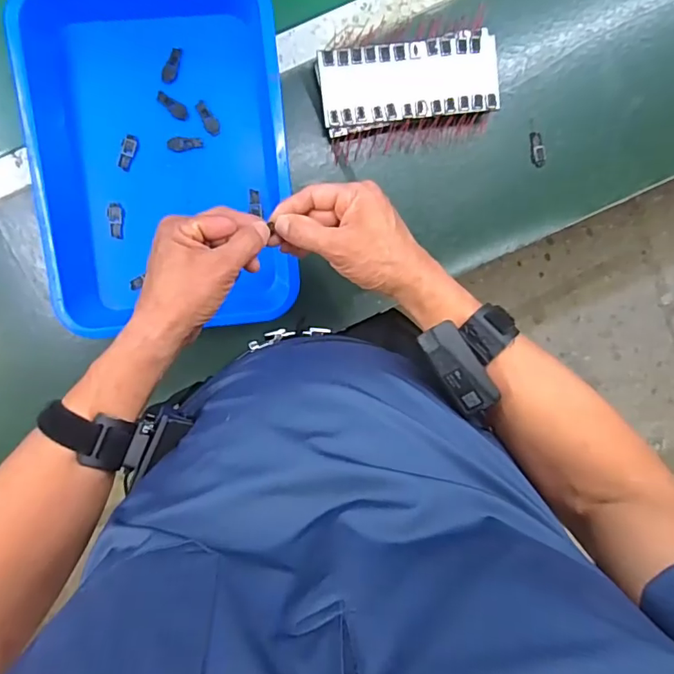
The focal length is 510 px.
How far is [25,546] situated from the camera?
32.1 cm

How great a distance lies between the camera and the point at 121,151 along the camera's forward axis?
0.56 metres

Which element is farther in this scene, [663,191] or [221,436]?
[663,191]

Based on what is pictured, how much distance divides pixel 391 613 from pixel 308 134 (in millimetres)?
516

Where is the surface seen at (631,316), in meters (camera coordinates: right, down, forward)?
(0.834, -0.061, 1.444)

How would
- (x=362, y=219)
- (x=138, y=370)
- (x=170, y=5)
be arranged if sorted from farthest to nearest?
(x=170, y=5) → (x=362, y=219) → (x=138, y=370)

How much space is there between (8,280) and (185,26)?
351 millimetres

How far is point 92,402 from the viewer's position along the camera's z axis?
13.81 inches

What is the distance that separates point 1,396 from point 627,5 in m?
0.89

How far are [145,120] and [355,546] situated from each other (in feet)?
1.68

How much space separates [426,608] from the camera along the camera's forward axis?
211 mm

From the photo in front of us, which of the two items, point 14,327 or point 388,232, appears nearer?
point 388,232

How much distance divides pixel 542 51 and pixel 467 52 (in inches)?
4.02

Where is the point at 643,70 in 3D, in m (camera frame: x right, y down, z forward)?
(0.371, -0.324, 0.602)

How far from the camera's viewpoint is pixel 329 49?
0.54m

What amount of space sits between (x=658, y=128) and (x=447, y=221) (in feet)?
0.95

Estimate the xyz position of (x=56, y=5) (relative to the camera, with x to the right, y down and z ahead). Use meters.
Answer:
(-0.285, -0.337, 0.499)

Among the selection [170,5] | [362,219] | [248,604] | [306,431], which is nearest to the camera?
[248,604]

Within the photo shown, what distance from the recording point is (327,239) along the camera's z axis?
1.344 feet

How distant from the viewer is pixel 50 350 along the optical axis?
62.7cm

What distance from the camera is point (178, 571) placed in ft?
0.79

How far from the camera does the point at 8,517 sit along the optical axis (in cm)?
32.0

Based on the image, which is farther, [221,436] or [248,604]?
[221,436]
